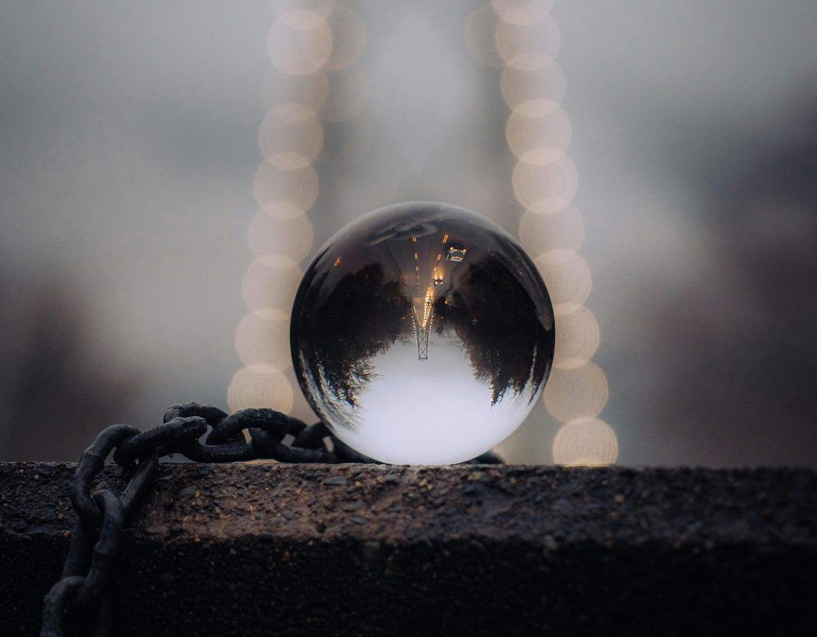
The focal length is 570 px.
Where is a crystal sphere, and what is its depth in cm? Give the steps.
Pixel: (422, 334)
Opposite edges: (312, 263), (533, 405)
Apparent span = sqrt((533 - 312)**2 + (405 - 263)**2) = 263 px
True span ~ 7.9 cm
Distance from the camera = focal length * true span / apparent span = 570 * 7.9 / 263 = 17.1 cm
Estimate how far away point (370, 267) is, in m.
0.174
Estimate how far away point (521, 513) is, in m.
0.143
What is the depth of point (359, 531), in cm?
14.4
